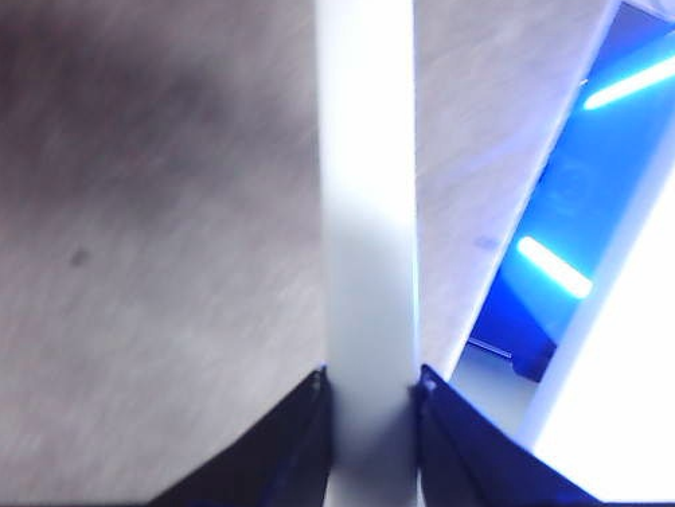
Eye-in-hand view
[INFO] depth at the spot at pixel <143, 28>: 23.0 cm
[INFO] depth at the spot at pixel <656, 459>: 25.9 cm
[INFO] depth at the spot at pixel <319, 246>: 24.2 cm
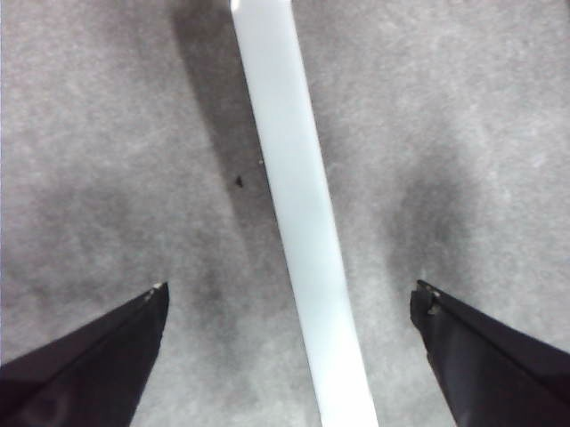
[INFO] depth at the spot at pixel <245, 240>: 15.2 cm
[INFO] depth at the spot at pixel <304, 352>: 15.1 cm
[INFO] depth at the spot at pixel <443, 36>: 16.3 cm
